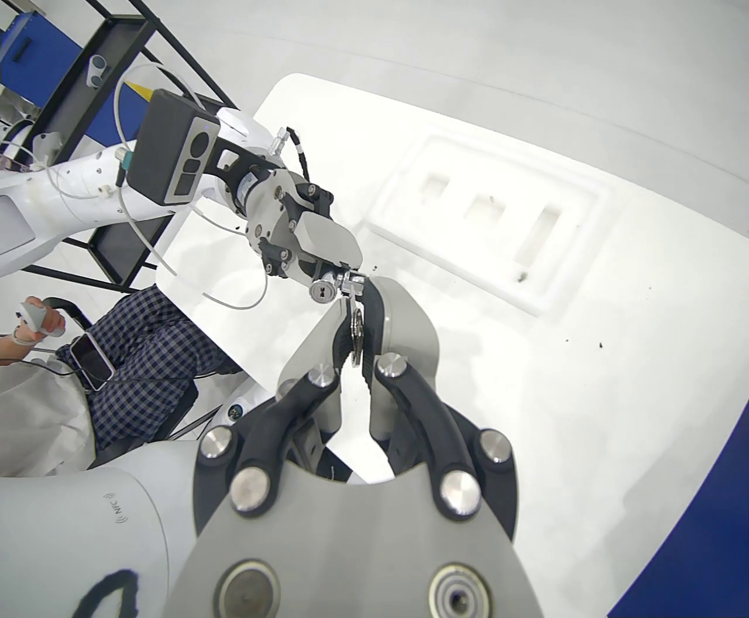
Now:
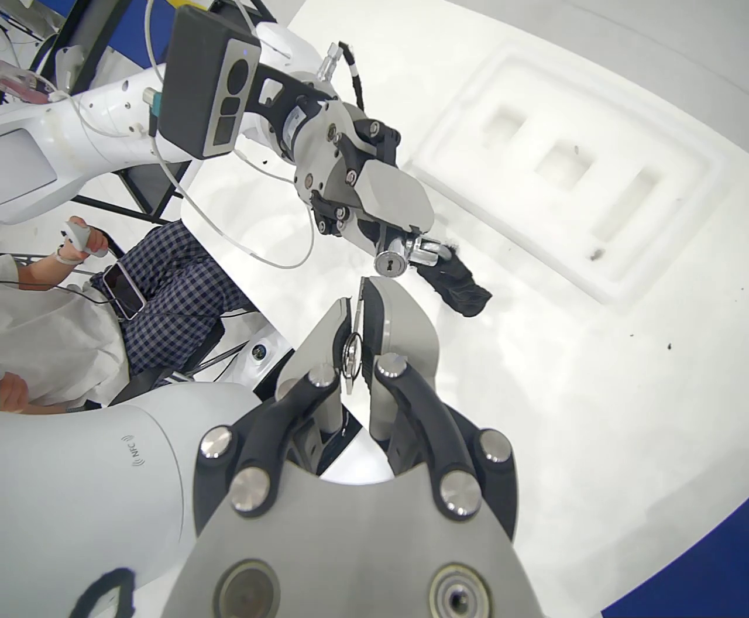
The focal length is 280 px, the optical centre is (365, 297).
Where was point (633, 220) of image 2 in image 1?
[545, 247]
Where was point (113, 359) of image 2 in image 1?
[78, 434]
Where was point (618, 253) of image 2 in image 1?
[539, 273]
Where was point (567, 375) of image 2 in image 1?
[521, 383]
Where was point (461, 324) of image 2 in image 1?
hidden
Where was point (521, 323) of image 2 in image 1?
[475, 343]
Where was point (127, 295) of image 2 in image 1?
[95, 365]
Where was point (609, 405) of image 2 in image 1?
[562, 404]
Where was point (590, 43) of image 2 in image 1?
[504, 114]
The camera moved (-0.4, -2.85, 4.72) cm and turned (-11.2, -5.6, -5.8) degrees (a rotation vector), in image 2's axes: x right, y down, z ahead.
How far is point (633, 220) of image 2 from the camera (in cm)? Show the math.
Match in image 1: (545, 247)
Lens distortion: too large to triangulate
Depth ≈ 29.9 cm
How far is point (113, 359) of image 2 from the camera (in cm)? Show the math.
Match in image 1: (78, 434)
Lens distortion: too large to triangulate
Depth ≈ 66.3 cm
